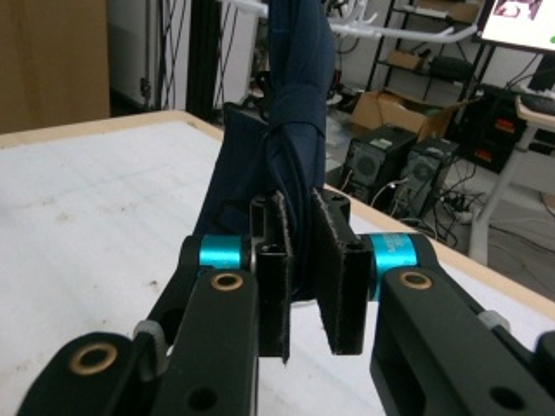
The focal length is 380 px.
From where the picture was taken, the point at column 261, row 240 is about 8.8 centimetres away.
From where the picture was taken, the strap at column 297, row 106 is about 12.4 centimetres away.
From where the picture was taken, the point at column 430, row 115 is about 245.4 centimetres away.
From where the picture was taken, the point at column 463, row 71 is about 268.6 centimetres away.
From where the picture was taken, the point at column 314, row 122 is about 12.4 centimetres away.
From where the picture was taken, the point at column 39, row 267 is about 29.3 centimetres away.
